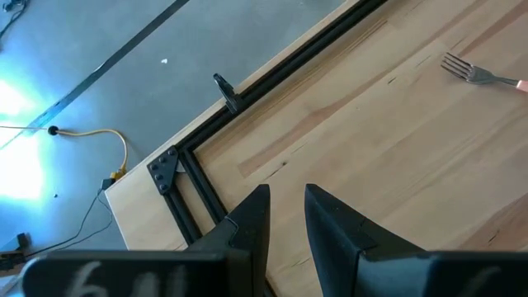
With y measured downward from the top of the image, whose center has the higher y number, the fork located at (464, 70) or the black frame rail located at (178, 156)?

the black frame rail

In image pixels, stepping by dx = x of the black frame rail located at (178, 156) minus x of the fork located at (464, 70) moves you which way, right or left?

left

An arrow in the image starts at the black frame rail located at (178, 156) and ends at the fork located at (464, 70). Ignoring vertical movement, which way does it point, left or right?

right

